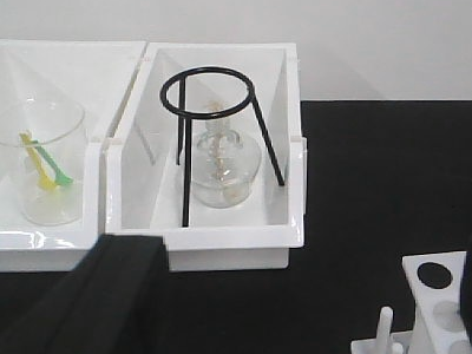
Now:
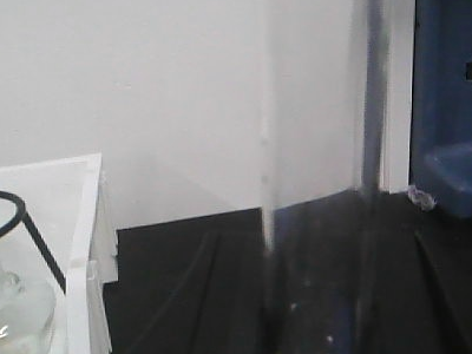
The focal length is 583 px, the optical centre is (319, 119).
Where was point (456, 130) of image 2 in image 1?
out of view
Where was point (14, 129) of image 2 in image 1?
[224, 10]
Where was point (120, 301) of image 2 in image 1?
hidden
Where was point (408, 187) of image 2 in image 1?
out of view
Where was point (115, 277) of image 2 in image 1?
hidden
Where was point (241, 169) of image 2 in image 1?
[397, 66]
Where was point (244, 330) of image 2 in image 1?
on the gripper
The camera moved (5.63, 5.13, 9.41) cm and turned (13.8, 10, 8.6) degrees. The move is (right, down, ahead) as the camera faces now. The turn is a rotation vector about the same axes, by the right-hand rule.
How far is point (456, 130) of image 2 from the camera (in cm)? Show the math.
Match in image 1: out of view, so can't triangulate
Depth by eye ≈ 64.5 cm
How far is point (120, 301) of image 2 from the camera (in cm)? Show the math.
Match in image 1: hidden, so can't triangulate
Depth by eye ≈ 49.6 cm
